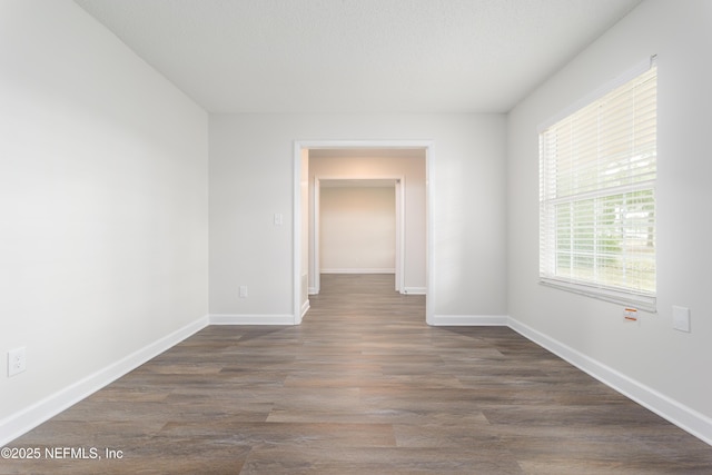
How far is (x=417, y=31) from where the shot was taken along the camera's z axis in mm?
2529

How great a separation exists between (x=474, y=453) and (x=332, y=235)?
9.12 metres

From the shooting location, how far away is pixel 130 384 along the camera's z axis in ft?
8.31

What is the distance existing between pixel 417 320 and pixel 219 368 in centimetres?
248

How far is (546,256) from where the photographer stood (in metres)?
3.45

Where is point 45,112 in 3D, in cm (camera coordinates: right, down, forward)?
(-173, -69, 203)

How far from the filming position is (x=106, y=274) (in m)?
2.54

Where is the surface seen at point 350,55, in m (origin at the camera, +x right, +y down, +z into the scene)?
(-0.04, -1.43, 2.85)

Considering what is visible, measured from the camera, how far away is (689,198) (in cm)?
192

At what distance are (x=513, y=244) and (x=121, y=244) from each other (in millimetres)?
3765

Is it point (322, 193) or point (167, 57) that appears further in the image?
point (322, 193)

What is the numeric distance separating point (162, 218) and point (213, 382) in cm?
157

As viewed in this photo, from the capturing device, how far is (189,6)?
228 cm

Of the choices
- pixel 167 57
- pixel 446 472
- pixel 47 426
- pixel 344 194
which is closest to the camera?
pixel 446 472

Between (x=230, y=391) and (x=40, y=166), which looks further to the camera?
(x=230, y=391)

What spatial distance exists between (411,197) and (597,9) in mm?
4488

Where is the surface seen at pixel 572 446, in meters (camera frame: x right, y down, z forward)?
(1.05, 1.02, 1.77)

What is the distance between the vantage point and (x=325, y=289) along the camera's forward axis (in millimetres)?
7293

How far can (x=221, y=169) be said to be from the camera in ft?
14.0

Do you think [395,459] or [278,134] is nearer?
[395,459]

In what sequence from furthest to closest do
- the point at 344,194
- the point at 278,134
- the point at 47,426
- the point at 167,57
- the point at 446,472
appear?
the point at 344,194 > the point at 278,134 > the point at 167,57 > the point at 47,426 > the point at 446,472

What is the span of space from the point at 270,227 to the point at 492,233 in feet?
8.49

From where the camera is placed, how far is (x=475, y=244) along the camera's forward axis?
13.9 feet
